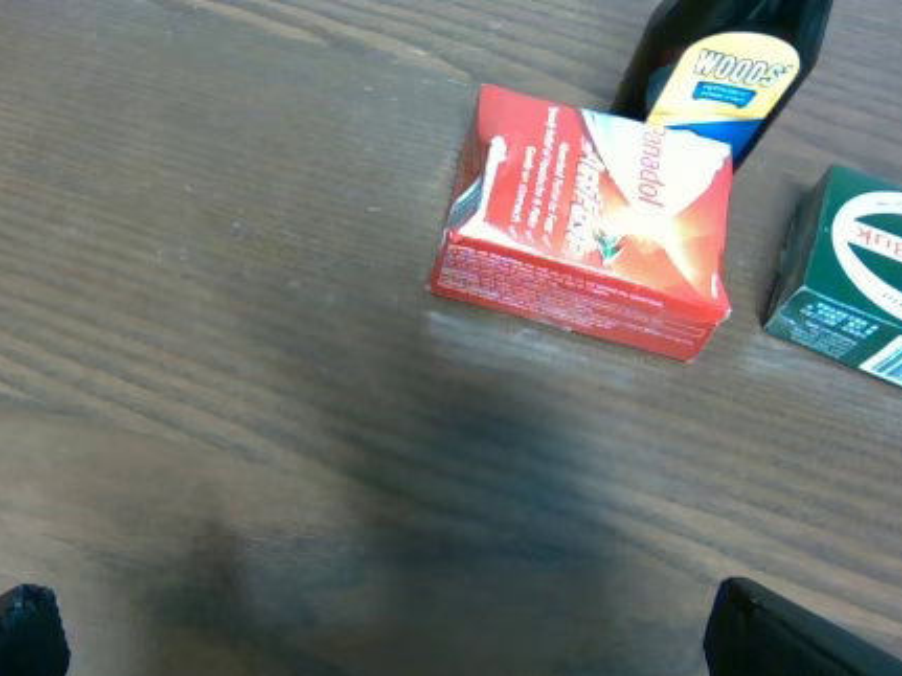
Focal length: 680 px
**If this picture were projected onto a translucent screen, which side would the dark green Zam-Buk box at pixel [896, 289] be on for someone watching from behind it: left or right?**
left

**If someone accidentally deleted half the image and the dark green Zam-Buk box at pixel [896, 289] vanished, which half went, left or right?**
right

